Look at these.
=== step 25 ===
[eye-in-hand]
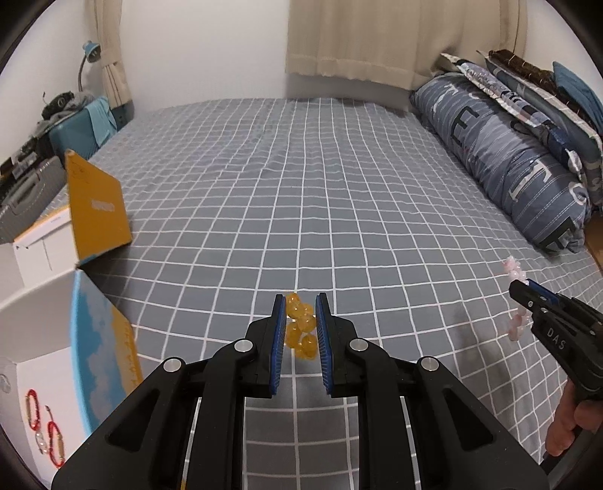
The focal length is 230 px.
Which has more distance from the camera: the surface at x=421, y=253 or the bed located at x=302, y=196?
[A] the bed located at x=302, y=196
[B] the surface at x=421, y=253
A

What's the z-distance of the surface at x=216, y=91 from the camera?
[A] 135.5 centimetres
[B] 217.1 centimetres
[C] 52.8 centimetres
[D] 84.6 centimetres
D

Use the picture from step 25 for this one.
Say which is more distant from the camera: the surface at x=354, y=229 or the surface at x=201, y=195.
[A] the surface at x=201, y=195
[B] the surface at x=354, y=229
A

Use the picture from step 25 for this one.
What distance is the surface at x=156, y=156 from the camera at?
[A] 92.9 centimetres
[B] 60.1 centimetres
B

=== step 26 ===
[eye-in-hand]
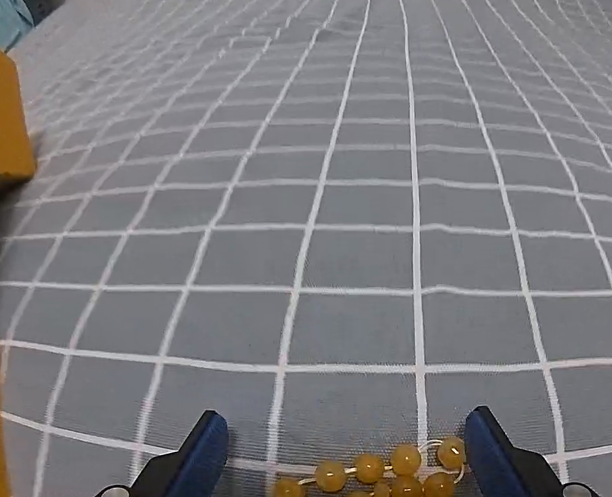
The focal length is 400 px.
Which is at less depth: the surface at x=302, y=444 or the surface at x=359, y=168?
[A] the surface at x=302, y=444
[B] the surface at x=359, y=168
A

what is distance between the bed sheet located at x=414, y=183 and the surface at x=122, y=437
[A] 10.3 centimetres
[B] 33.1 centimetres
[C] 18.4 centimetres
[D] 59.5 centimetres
C

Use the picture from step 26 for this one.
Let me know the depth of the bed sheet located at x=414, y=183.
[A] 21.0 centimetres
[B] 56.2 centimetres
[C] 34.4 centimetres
A

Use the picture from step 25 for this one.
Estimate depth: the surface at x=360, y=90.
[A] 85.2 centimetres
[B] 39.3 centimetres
A

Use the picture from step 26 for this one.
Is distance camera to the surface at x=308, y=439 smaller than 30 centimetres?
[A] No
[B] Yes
B

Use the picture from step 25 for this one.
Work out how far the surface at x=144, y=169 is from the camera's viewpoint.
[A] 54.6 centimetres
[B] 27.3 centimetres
A

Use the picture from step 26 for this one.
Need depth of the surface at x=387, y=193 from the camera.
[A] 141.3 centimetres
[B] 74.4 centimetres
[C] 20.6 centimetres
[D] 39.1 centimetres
C

